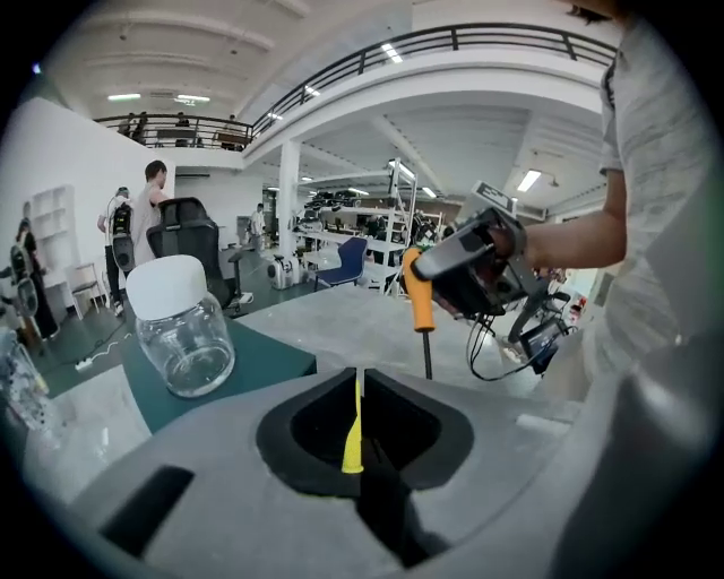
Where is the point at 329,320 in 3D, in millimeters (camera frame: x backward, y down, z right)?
(-492, 107, -97)

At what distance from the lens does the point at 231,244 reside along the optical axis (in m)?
4.83

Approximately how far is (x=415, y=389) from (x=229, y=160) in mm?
5877

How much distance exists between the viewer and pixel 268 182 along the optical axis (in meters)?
4.99

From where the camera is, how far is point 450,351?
0.40 m

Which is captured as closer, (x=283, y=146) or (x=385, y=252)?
(x=385, y=252)

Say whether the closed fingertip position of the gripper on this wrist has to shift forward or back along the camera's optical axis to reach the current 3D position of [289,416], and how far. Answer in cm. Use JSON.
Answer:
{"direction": "back", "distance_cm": 5.4}

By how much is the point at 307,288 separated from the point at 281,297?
1.419 feet

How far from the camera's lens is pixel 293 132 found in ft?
7.29

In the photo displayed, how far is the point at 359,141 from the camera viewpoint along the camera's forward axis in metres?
2.89

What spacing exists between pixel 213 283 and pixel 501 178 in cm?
543.9

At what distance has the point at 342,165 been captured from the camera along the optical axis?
4019 mm

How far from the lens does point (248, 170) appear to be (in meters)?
4.07

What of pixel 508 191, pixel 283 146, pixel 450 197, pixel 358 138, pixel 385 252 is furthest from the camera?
pixel 450 197

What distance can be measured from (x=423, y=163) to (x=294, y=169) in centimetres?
287.7

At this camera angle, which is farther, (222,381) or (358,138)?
(358,138)

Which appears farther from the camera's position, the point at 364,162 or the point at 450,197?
the point at 450,197

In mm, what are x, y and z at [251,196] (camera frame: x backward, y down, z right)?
(-4822, -3008, -3768)

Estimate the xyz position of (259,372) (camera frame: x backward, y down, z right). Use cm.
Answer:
(-13.5, 8.3, -9.6)

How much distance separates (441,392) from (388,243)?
2.00m

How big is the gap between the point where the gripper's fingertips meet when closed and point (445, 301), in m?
0.13

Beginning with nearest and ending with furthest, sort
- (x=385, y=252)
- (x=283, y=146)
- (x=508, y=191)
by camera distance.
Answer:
(x=385, y=252)
(x=283, y=146)
(x=508, y=191)

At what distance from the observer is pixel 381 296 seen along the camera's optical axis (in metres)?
0.68

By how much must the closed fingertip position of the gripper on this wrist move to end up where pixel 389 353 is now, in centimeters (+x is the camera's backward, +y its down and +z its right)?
(-27.6, 11.0, 5.6)

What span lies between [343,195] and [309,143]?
2.17m

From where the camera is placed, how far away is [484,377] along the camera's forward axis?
0.31m

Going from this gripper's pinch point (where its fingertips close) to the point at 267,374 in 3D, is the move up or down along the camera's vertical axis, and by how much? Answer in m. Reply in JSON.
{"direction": "down", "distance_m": 0.030}
